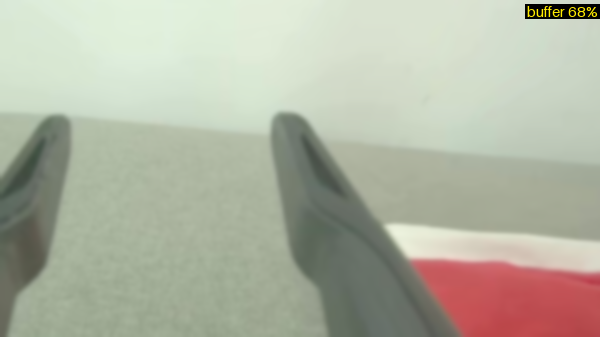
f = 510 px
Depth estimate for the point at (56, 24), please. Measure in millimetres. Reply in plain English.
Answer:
In this image, the depth of the point at (56, 24) is roughly 582 millimeters.
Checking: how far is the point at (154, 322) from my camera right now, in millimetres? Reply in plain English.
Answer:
Measured from the camera, the point at (154, 322) is 274 millimeters away.
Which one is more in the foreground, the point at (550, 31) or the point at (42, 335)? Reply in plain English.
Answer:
Between the point at (42, 335) and the point at (550, 31), the nearer to the camera turns out to be the point at (42, 335).
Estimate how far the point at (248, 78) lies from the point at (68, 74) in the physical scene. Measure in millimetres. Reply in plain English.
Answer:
The distance separating the point at (68, 74) and the point at (248, 78) is roughly 240 millimeters.
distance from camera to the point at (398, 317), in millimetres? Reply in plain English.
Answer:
From the lens, the point at (398, 317) is about 73 millimeters away.
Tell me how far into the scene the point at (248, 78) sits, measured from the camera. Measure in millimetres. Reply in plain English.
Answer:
The range from the camera to the point at (248, 78) is 659 millimeters.
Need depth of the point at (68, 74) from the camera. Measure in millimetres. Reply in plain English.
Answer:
The distance between the lens and the point at (68, 74) is 614 millimeters.
